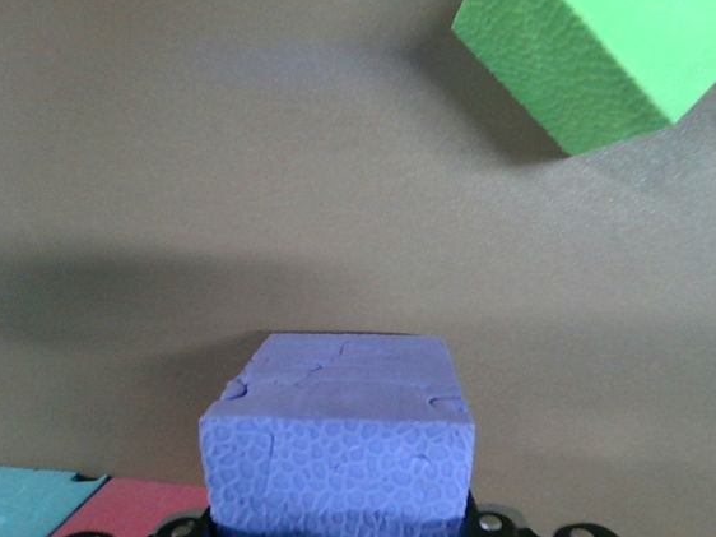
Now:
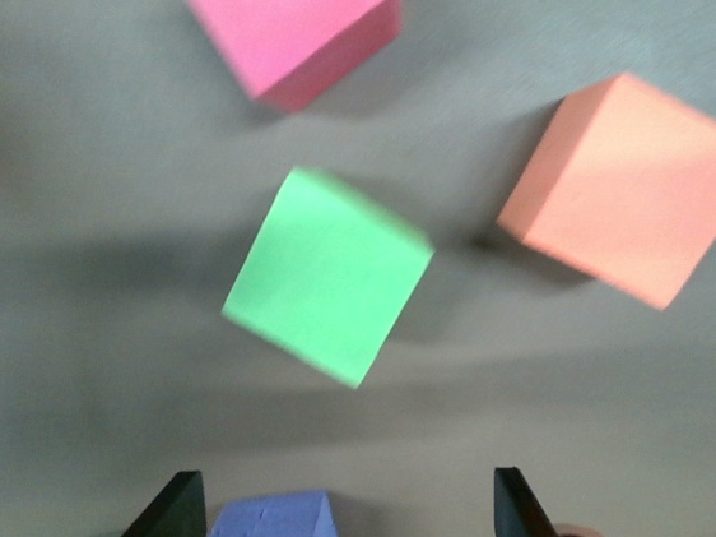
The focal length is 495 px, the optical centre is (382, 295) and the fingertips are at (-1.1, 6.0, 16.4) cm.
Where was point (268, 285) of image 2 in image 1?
out of view
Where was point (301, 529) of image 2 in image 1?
[430, 369]
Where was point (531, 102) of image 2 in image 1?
out of view
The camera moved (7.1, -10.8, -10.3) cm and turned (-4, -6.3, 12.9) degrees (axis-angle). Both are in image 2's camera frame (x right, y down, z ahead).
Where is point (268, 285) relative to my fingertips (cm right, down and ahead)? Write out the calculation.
Match in image 1: out of view, so can't triangulate
Depth by eye ~ 18.2 cm
Right of the camera = (x - centre x) * depth / focal length = (268 - 382) * 18.2 / 495 = -4.2 cm
Down from the camera = (y - centre y) * depth / focal length = (285 - 295) * 18.2 / 495 = -0.4 cm
From the fingertips = (right, down, depth) - fingertips = (-4.2, -0.4, 18.2) - (-1.1, 6.0, 16.4) = (-3.1, -6.4, 1.8) cm
Would the fingertips close on that exact spot? no
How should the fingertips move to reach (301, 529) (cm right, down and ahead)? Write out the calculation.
Match in image 1: (430, 369)
Lens distortion: small
With the camera's turn undone = (430, 369) rotated by (4, 6.3, -12.9) degrees = (496, 316)
Shift in y = 316 - 529 = -213 px
Pixels from centre = 316 - 295 = 21 px
Depth = (focal length * move down - pixels from centre * move ahead) / shift = (495 * (-10.8) - 21 * (-10.3)) / (-213) = (-5346 - (-216.3)) / (-213) = -5129.7 / (-213) = 24.1 cm
Right of the camera = (x - centre x) * depth / focal length = (301 - 382) * 24.1 / 495 = -3.9 cm
Down from the camera = (y - centre y) * depth / focal length = (529 - 295) * 24.1 / 495 = 11.4 cm
From the fingertips = (right, down, depth) - fingertips = (-3.9, 11.4, 24.1) - (-1.1, 6.0, 16.4) = (-2.8, 5.4, 7.7) cm
Would the fingertips close on that exact spot? no
